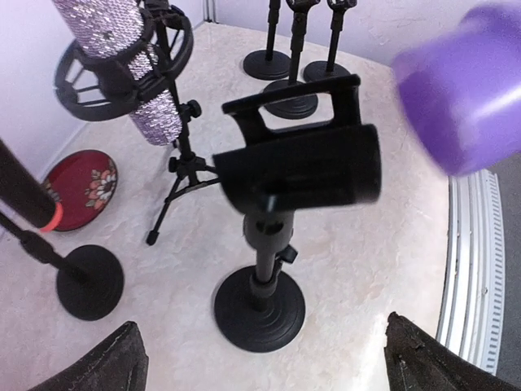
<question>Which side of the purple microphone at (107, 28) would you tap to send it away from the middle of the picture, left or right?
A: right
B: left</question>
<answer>A</answer>
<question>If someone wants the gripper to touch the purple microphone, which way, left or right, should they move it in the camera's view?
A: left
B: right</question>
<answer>A</answer>
